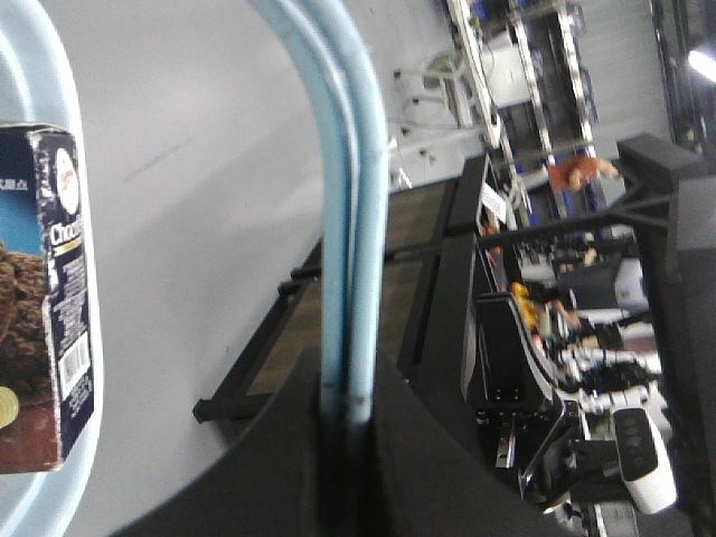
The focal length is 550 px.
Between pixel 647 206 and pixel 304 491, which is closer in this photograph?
pixel 304 491

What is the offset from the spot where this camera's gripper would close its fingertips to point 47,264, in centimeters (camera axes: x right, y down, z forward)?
(-10.3, -2.3, 7.3)

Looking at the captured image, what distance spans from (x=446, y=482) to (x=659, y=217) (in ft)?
5.430

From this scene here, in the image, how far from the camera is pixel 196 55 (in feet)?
6.160

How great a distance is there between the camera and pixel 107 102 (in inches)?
57.69

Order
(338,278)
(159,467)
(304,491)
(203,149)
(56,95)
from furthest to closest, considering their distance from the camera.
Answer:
(203,149)
(159,467)
(56,95)
(338,278)
(304,491)

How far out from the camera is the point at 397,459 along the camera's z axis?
7.5 centimetres

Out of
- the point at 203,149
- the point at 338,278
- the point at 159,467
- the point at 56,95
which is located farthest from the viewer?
the point at 203,149

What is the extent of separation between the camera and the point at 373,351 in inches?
3.82

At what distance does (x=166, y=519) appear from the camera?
0.193 feet

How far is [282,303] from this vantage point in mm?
2014

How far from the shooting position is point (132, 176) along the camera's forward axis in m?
1.484

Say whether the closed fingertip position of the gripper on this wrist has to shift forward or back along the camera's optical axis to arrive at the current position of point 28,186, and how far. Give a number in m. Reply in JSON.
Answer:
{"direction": "forward", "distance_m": 0.067}

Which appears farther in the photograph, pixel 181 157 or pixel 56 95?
pixel 181 157

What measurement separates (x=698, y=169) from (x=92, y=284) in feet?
5.731

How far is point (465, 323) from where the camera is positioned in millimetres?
1404

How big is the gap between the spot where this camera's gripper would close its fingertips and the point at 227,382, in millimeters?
1590

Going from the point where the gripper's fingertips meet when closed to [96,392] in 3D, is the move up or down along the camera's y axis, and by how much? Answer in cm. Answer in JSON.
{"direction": "down", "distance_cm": 3.3}

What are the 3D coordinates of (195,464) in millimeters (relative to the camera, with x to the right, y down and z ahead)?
(-392, 581, 1465)

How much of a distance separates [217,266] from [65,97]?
1552 mm

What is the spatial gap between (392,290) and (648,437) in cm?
138.6

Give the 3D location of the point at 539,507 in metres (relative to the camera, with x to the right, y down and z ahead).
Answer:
(0.135, 0.182, 0.385)

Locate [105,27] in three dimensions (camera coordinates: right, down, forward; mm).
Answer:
(-649, -591, 1516)

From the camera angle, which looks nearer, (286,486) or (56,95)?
(286,486)

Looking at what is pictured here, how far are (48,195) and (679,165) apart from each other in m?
1.774

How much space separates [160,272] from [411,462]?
4.965ft

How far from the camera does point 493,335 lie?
0.377 meters
